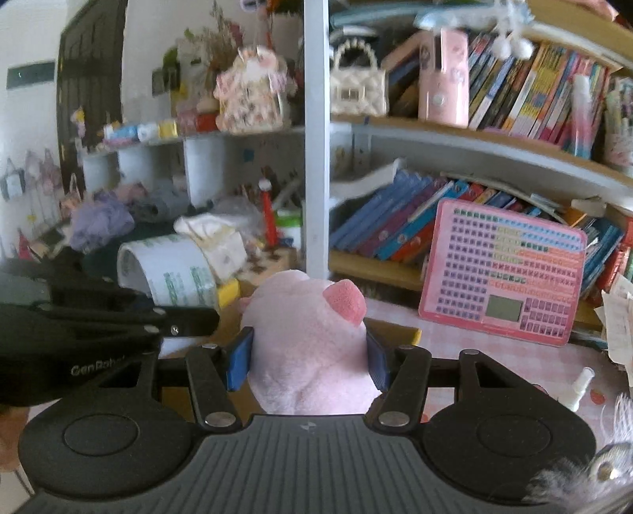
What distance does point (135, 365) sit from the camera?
77 mm

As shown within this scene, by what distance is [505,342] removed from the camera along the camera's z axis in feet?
1.356

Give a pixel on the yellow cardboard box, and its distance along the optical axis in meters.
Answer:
[228,291], 0.367 meters

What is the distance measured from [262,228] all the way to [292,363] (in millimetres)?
552

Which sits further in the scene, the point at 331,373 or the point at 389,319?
the point at 389,319

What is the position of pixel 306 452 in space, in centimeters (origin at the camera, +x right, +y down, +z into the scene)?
(0.0, 3.6, 4.7)

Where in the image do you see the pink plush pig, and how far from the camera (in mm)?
(312, 339), 112 mm

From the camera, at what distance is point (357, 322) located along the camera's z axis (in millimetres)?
116

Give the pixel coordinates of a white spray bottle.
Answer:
[578, 385]

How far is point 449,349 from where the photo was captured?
0.415m

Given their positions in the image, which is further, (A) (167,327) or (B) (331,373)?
(A) (167,327)

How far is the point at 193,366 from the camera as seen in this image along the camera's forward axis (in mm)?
78

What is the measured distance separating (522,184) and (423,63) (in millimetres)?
381

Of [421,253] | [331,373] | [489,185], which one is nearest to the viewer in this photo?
[331,373]

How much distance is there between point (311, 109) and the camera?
46.3cm

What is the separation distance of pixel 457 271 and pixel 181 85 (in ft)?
3.590

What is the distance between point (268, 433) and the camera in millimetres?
53

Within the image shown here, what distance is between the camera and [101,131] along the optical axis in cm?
96.5

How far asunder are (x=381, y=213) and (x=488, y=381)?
0.534 m

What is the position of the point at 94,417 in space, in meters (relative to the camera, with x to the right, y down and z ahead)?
(-0.047, 0.034, 0.046)
